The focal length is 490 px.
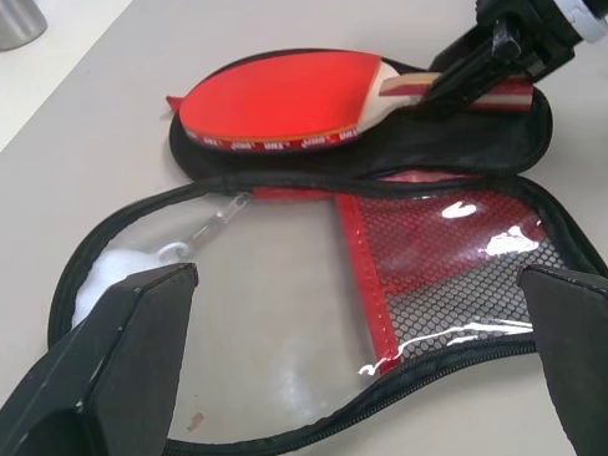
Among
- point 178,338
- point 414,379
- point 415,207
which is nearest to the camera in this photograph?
point 178,338

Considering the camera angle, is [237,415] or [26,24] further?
[26,24]

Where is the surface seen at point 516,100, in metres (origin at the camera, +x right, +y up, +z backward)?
(0.128, 0.077, -0.294)

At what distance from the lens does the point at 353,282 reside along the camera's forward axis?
0.819 ft

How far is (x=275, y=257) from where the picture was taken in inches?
10.76

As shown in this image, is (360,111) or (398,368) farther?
(360,111)

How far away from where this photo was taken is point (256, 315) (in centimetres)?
25.2

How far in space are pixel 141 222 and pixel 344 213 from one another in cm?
12.2

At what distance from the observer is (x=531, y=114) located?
30.3 centimetres

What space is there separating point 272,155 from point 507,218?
14.3 cm

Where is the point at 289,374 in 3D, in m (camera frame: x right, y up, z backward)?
(-0.007, -0.068, -0.227)

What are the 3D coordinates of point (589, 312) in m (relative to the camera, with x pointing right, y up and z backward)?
(0.046, -0.013, -0.077)

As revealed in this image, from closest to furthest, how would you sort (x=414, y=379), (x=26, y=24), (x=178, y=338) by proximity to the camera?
(x=178, y=338), (x=414, y=379), (x=26, y=24)

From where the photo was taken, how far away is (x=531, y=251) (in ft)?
0.785

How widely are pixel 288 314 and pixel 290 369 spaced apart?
0.099ft

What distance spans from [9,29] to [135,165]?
0.524 m

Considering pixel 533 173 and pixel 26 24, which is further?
pixel 26 24

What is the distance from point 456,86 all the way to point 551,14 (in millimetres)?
60

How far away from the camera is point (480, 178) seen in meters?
0.271

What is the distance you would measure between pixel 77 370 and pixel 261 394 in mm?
171

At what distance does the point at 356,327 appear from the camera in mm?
232

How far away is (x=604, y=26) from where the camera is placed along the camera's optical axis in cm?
24.4

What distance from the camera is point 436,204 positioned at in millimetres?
269
